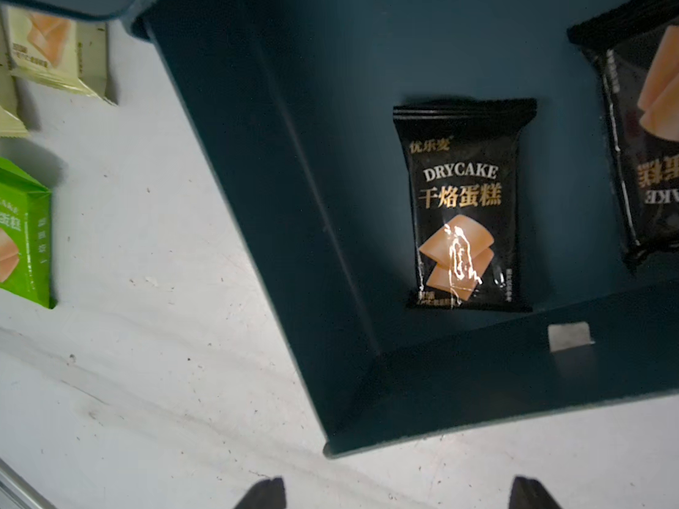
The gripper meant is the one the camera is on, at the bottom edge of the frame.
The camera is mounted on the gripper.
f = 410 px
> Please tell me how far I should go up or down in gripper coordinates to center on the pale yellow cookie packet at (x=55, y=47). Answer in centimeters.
Up: 8.8 cm
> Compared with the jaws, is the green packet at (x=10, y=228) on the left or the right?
Left
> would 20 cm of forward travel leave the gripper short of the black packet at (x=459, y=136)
No
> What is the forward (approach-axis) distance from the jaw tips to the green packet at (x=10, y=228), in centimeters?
Approx. 15.4 cm
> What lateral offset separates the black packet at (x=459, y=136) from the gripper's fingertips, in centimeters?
Right: 2.2 cm
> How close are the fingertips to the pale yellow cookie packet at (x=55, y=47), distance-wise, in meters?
Approx. 0.237 m
